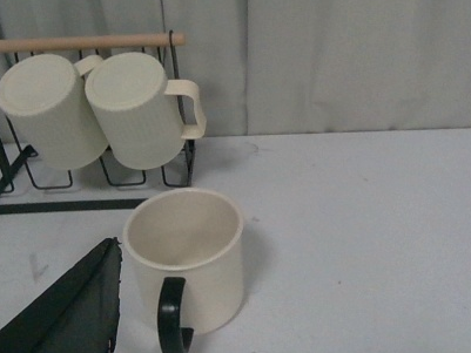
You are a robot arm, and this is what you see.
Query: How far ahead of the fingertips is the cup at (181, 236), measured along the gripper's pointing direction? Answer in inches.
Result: 9.9 inches from the fingertips.
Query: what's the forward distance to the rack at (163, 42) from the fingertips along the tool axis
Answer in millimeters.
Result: About 393 millimeters, forward only.
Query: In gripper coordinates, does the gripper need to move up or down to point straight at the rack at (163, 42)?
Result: Go down.
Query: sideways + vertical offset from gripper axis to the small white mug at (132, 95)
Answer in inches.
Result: Move 4.7 inches left and 4.4 inches down.
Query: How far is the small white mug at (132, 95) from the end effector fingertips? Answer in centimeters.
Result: Distance is 34.9 centimeters.
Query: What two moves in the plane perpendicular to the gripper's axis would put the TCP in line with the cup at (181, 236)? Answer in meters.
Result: It's 0.076 meters left and 0.226 meters down.
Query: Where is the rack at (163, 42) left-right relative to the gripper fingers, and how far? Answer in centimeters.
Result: Should be 10.3 centimeters left.
